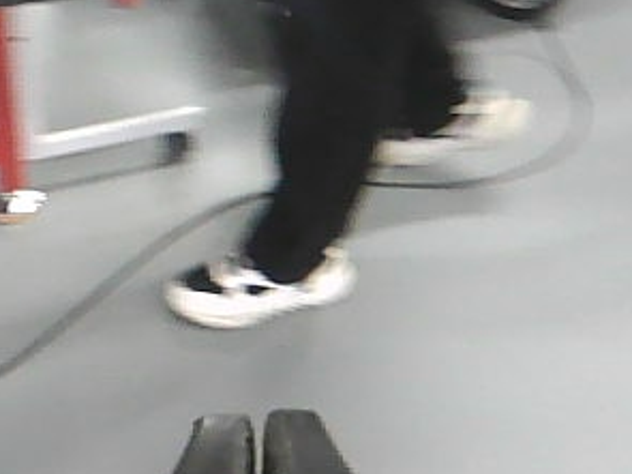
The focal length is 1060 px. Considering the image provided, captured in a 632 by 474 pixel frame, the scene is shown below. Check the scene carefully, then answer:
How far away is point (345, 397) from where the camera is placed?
1443 millimetres

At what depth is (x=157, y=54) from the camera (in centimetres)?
198.5

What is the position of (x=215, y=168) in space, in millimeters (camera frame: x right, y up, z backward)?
(-172, 117, -1803)

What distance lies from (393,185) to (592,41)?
0.737 meters

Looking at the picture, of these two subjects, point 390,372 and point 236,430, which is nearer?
point 236,430

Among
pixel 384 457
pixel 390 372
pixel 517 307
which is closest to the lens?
pixel 384 457

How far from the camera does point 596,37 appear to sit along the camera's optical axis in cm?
230.8

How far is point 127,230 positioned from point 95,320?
7.94 inches

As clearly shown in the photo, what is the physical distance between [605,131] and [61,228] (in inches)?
40.88

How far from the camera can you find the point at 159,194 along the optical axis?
5.680 feet

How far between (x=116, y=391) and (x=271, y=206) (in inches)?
12.82

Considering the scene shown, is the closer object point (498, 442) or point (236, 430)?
point (236, 430)

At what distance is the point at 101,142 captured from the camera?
1.759 meters

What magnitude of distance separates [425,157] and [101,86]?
1.930 ft

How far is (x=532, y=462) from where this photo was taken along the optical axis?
1.408 m

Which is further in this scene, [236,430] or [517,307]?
[517,307]

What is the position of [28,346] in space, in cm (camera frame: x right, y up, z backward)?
(-39.5, -15.1, -144.5)

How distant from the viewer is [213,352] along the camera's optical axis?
1478 millimetres

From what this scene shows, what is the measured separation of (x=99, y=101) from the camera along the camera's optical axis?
6.080 ft

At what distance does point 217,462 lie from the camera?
4.24 inches

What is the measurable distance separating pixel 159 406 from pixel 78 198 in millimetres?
440

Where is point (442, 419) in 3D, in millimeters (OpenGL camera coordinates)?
(170, -246, -1447)

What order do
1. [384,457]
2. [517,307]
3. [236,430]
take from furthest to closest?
[517,307], [384,457], [236,430]
